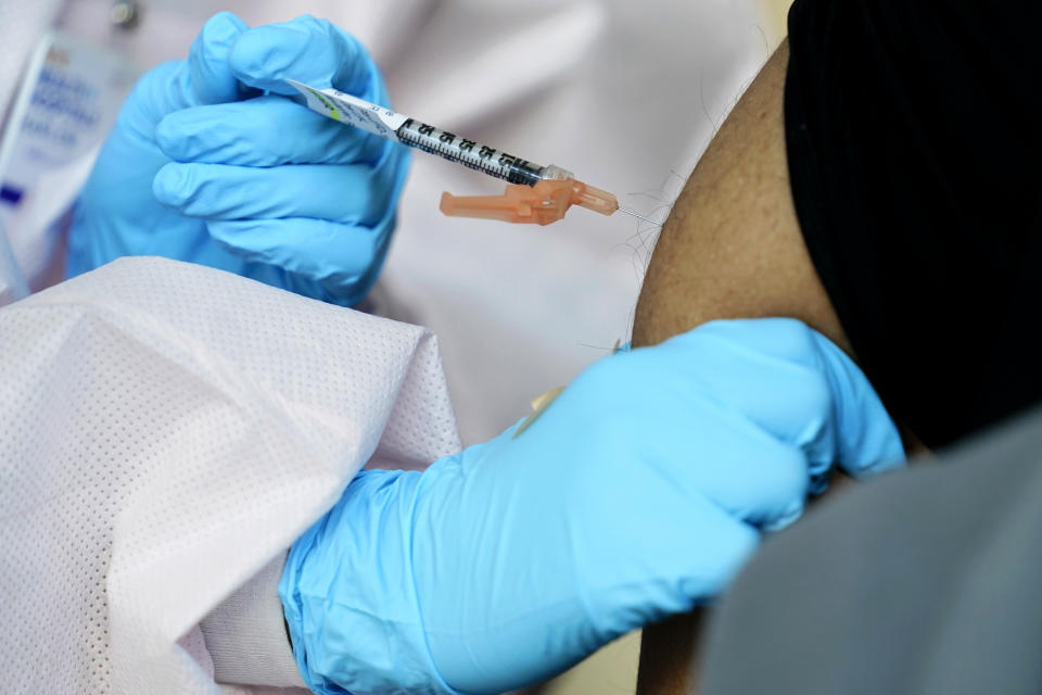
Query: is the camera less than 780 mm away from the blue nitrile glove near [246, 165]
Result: yes
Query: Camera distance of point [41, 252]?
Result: 347 mm
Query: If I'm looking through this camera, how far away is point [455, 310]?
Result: 380 mm
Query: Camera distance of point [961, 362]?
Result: 227 mm
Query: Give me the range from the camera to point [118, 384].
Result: 266 mm
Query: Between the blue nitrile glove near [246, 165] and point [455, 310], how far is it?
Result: 88 mm
